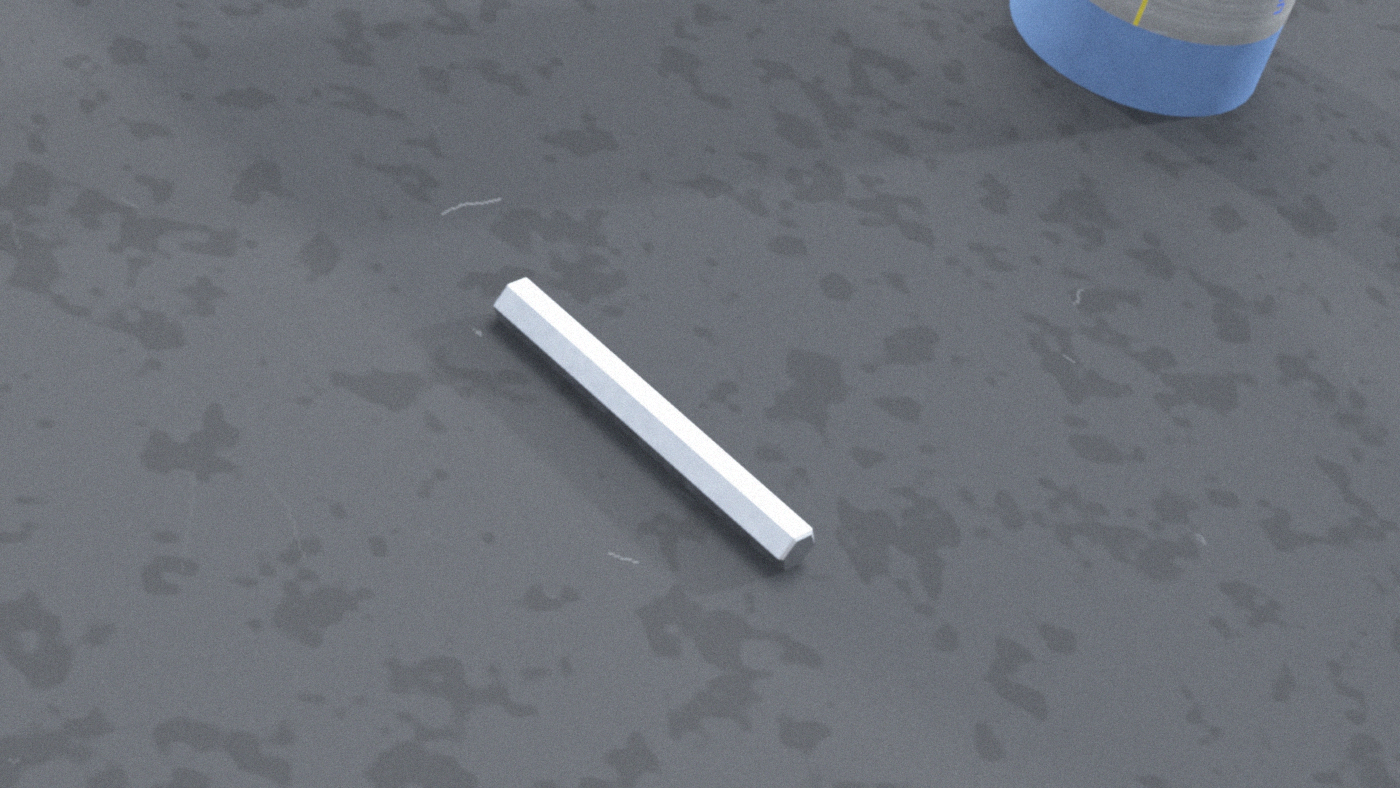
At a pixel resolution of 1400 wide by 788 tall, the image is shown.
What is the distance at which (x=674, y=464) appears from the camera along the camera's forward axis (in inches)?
17.70

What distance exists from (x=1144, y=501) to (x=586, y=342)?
8.5cm

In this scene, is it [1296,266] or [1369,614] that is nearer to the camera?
[1369,614]

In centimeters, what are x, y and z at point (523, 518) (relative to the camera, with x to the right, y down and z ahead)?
(-2.3, 1.7, 43.8)

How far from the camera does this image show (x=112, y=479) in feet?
1.386

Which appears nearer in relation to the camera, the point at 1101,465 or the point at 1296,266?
the point at 1101,465

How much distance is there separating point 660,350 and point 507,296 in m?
0.024

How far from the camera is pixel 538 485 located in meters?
0.444

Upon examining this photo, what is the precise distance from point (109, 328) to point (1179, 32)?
19.8cm

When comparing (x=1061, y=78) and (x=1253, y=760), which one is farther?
(x=1061, y=78)

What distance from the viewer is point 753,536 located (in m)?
0.443

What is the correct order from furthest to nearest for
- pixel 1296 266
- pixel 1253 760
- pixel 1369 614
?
pixel 1296 266 → pixel 1369 614 → pixel 1253 760

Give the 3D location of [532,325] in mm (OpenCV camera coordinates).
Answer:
(-23, -10, 463)

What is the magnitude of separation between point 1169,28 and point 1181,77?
0.010 metres

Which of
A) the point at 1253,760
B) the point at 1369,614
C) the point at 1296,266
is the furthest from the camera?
the point at 1296,266

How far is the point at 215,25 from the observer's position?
0.506 metres

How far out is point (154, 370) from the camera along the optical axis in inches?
17.36

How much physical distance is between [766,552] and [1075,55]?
0.151 m

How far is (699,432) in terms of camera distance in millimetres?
452

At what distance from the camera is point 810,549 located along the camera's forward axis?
0.445m

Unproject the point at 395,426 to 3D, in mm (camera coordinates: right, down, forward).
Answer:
(-41, 4, 445)

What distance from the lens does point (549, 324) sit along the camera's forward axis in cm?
46.1
